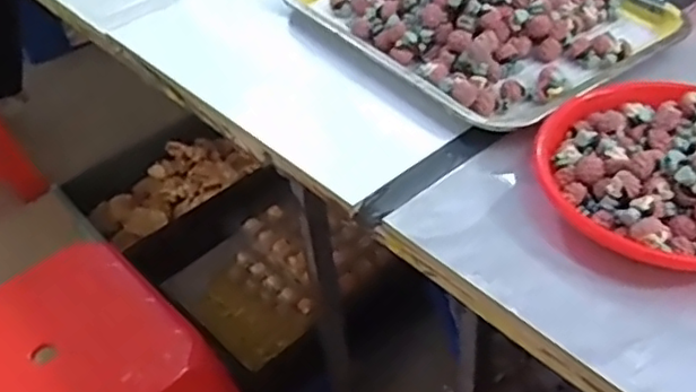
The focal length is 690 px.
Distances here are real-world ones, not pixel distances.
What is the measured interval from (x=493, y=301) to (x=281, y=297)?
84.4cm

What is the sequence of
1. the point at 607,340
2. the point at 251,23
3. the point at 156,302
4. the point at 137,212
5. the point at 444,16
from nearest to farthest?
the point at 607,340 → the point at 444,16 → the point at 156,302 → the point at 137,212 → the point at 251,23

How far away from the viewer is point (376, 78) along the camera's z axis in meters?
0.633

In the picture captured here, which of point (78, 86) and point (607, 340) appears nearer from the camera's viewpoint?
point (607, 340)

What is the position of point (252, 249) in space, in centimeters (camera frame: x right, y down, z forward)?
(-18.5, 10.7, 136.3)

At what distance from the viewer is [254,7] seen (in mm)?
1812

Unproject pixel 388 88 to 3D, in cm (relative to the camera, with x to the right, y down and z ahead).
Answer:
(3.6, -9.3, 62.2)

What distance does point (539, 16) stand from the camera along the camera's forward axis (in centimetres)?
63.1

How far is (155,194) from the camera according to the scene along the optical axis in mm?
1729

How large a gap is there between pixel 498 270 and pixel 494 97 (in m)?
0.178

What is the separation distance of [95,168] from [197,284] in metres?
0.762

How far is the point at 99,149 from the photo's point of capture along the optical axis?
1.955 meters

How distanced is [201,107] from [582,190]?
1.148 feet

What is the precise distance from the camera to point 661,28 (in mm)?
662

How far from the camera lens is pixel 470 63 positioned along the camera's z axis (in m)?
0.601

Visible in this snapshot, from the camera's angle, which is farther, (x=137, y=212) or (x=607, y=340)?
(x=137, y=212)

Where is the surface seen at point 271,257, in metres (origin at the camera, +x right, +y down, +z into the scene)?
(-0.142, 0.118, 1.305)

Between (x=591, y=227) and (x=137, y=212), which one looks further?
(x=137, y=212)

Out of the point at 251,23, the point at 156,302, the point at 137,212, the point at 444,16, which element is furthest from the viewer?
the point at 251,23

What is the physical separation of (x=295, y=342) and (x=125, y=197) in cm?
73.4

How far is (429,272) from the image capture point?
49.4 centimetres

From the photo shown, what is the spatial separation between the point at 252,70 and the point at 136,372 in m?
1.278

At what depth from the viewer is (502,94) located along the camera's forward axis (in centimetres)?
58.6
